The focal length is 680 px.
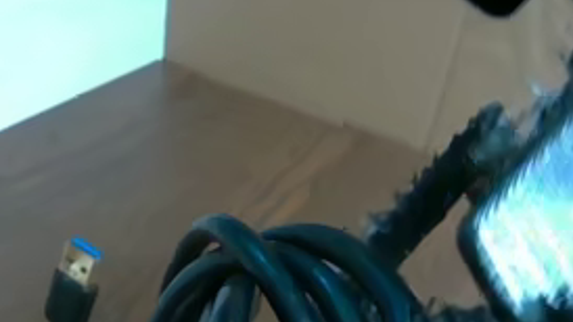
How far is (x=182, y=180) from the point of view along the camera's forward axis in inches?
28.90

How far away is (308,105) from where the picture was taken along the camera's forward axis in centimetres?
92.9

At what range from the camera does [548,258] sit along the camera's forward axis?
3.35 inches

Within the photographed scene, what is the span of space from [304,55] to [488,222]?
833mm

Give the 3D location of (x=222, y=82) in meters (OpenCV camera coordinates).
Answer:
(-0.093, -0.110, 0.972)

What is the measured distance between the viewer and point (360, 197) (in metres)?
0.760

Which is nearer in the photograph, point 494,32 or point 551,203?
point 551,203

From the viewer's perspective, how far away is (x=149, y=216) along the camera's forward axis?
666 mm

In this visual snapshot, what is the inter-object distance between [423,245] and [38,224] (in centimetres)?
38.1

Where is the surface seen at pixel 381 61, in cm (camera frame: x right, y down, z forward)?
(11.3, -12.1, 86.1)

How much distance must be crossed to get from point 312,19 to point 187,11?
0.628 ft

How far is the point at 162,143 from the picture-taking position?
2.611ft

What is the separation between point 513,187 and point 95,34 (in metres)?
0.838

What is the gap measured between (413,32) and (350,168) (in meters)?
0.177

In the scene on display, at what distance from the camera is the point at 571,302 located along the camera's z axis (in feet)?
0.276

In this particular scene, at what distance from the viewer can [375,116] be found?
89.1cm

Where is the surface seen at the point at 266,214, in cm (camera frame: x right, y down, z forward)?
(-2.2, 5.6, 70.2)

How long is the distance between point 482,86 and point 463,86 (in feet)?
0.069

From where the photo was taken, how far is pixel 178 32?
98.2cm
